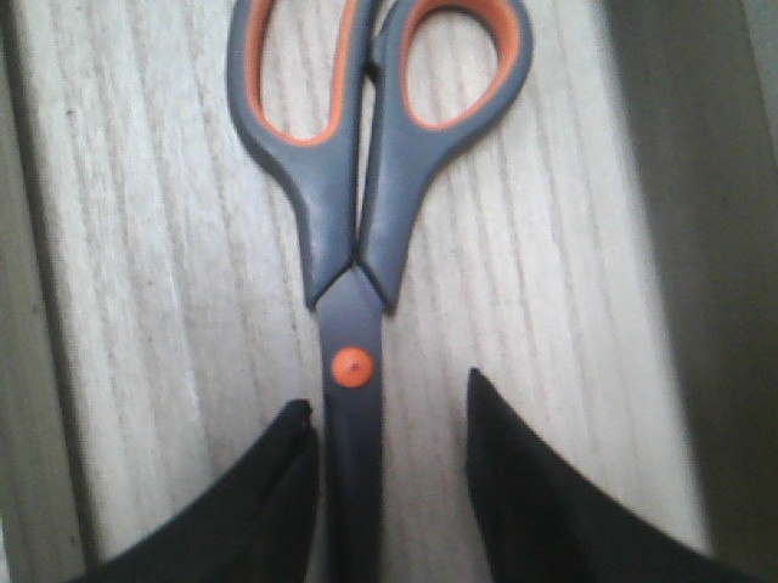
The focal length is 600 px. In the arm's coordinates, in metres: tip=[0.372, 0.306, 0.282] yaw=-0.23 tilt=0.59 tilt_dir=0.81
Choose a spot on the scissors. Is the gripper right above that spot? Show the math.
Scissors: at (353, 243)
Where the gripper would land: (356, 426)
Offset right in the picture ≈ 0.000 m
Offset up in the picture ≈ 0.045 m
Picture right, in the arm's axes = (cos(yaw), sin(yaw)) = (cos(-0.23), sin(-0.23)) = (0.974, -0.228)
Picture up, in the arm's axes = (-sin(yaw), cos(yaw)) = (0.228, 0.974)
Move = offset right × picture right + offset up × picture up = 0.000 × (0.974, -0.228) + 0.045 × (0.228, 0.974) = (0.010, 0.044) m
New position = tip + move = (0.372, 0.306) + (0.010, 0.044) = (0.382, 0.350) m
Distance to move = √(0.010² + 0.044²) = 0.045 m
Lined up (within 0.02 m)? 0.045 ≥ 0.02, so no
